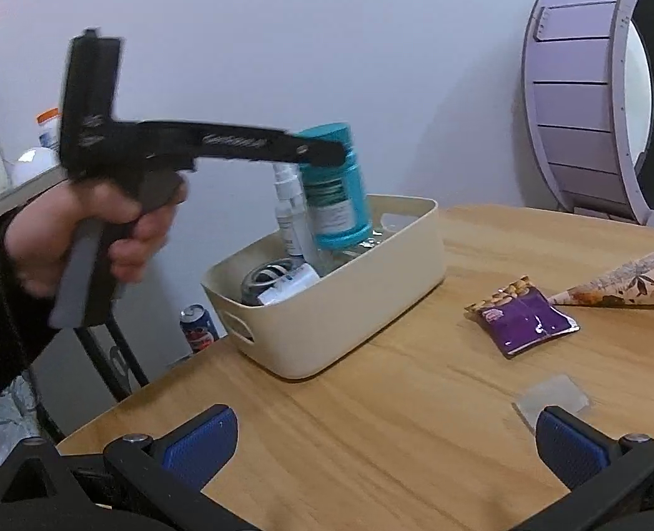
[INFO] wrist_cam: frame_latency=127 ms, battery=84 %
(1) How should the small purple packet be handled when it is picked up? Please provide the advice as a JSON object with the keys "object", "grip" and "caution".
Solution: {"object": "purple packet", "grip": "pinch gently across the middle", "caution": "avoid squeezing hard, as the wrapper may burst or its contents may be crushed"}
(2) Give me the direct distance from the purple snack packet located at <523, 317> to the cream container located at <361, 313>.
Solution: 117 millimeters
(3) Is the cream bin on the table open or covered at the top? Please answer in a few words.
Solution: Open at the top
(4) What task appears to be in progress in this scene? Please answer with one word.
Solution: Tidying
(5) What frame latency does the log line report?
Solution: The log line reports a frame latency of 127 ms.
